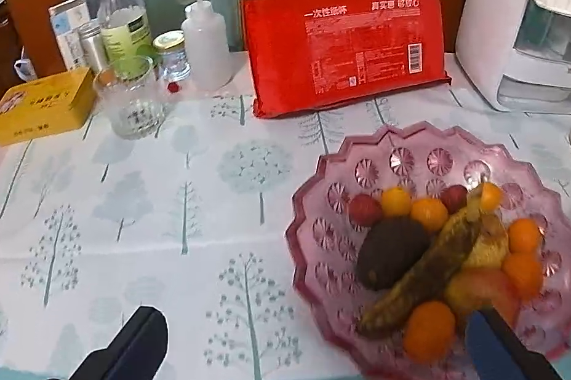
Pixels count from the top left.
Question: Suppose the picture is shown in a mirror. Does the browned banana then appear on the left?
Answer: Yes

Question: If the image were cropped to keep only x >= width / 2, would the part of the yellow tin seen at [41, 106] be cut out?
Answer: Yes

